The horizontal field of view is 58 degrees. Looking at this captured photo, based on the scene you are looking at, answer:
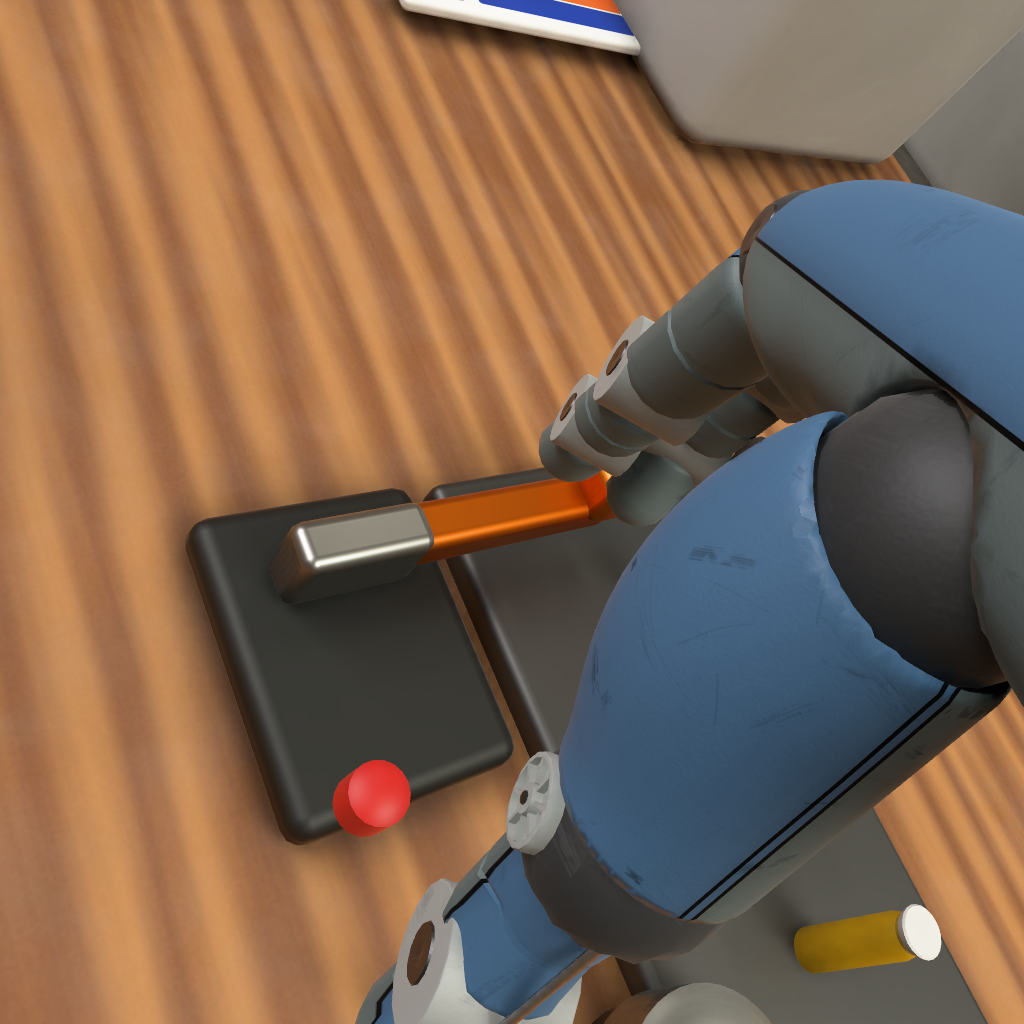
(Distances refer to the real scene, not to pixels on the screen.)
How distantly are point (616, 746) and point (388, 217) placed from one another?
657 mm

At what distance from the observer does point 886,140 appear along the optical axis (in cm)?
116.0

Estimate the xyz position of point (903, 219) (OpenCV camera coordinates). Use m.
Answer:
(0.060, -0.045, 0.142)

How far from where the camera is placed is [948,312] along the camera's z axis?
0.117 meters

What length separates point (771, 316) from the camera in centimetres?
16.3

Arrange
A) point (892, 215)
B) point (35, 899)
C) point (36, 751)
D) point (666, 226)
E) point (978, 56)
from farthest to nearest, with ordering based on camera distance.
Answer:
point (978, 56), point (666, 226), point (36, 751), point (35, 899), point (892, 215)

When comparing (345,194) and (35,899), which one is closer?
(35,899)

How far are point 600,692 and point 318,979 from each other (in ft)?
1.243

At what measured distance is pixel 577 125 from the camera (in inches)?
36.52

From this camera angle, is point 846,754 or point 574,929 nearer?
point 846,754

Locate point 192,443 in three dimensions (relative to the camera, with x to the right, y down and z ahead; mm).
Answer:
(-188, -40, 548)

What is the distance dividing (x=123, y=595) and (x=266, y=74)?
46.4 centimetres

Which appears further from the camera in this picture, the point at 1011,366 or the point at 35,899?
the point at 35,899

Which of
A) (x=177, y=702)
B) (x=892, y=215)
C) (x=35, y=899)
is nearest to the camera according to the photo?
(x=892, y=215)

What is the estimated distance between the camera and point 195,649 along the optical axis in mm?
490

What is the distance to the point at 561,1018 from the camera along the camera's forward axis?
17.9 cm

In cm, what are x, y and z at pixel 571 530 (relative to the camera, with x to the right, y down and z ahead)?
(4.1, 1.3, 63.4)

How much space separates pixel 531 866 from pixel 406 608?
38.3 centimetres

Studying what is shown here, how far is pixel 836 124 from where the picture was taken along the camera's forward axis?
3.538 ft

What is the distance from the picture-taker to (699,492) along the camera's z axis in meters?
0.131

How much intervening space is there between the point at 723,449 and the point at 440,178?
56.0 cm

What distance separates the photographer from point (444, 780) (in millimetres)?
495

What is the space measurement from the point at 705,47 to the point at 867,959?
843mm
